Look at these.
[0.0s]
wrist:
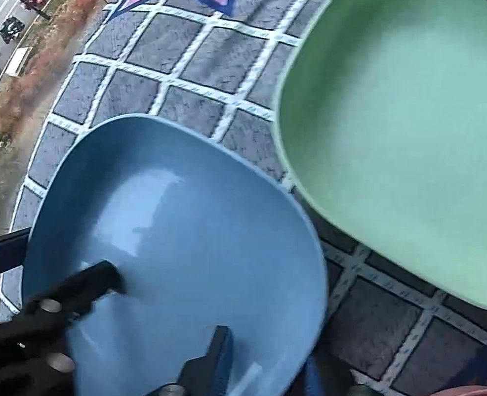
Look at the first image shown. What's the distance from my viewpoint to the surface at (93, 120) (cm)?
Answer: 15.7 cm
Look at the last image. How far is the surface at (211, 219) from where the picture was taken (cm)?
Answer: 12.2 cm
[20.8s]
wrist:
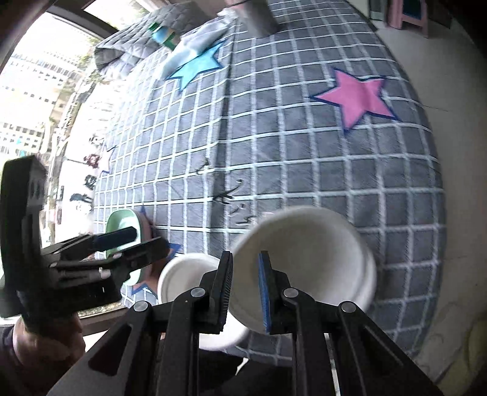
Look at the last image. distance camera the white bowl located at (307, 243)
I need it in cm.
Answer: 14.5 cm
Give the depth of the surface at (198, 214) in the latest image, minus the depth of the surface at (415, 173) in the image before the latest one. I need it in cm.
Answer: 17.3 cm
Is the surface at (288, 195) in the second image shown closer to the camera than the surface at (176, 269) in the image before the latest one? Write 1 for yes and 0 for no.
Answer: 0
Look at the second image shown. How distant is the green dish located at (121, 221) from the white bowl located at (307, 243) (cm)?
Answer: 37.7 cm
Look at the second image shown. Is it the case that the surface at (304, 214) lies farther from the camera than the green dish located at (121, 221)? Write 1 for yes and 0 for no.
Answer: 0
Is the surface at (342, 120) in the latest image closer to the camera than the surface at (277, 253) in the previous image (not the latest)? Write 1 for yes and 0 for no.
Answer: 0
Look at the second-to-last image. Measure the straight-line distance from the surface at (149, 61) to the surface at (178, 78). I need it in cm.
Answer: 2.6 cm
